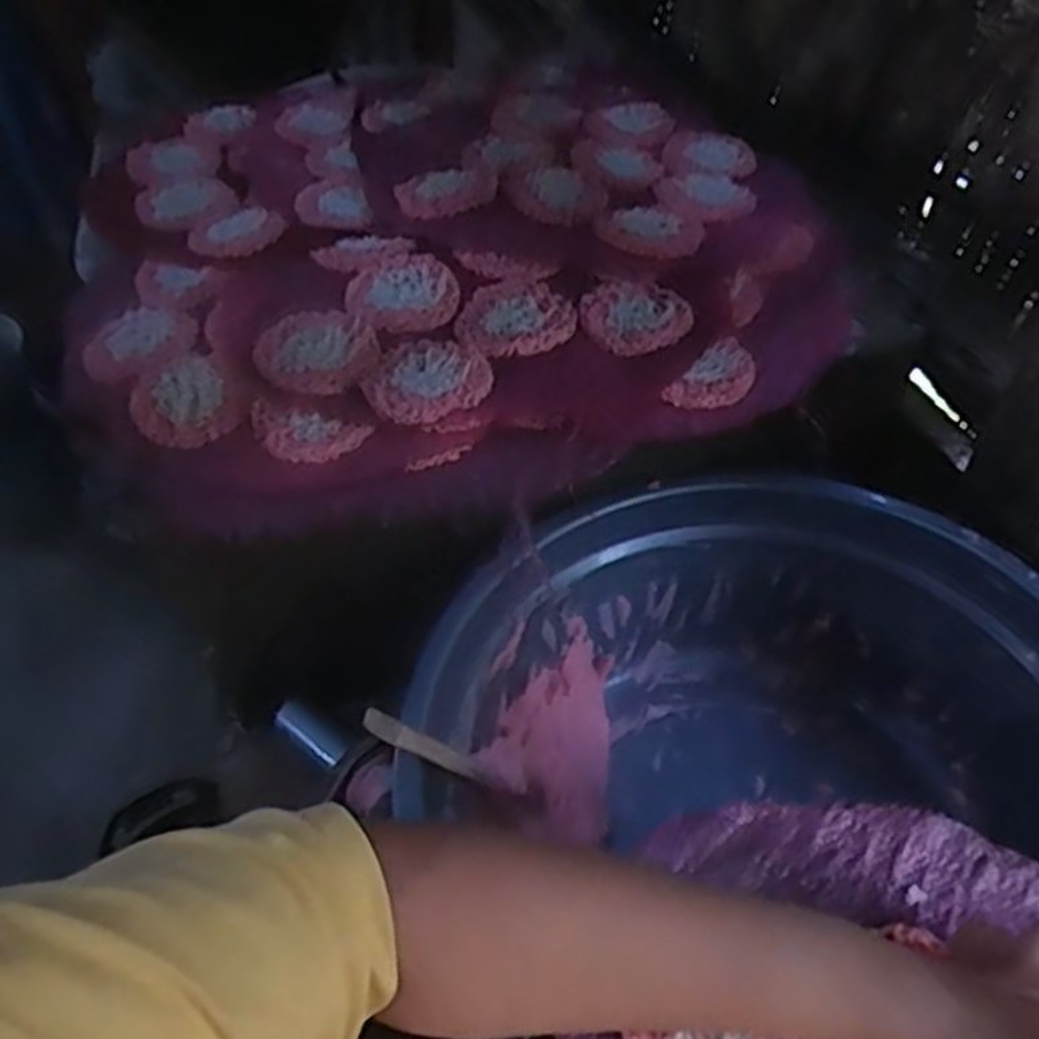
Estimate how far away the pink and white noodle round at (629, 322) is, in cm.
62.1
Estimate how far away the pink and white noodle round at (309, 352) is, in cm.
59.3
